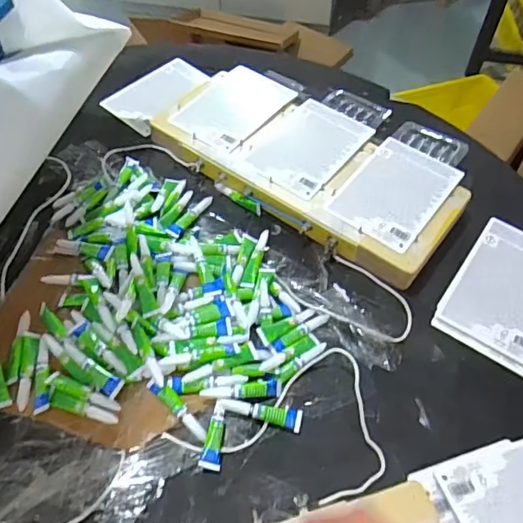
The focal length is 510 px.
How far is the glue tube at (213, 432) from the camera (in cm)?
49.6
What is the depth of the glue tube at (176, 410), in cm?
50.4
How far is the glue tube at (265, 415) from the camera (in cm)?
51.0
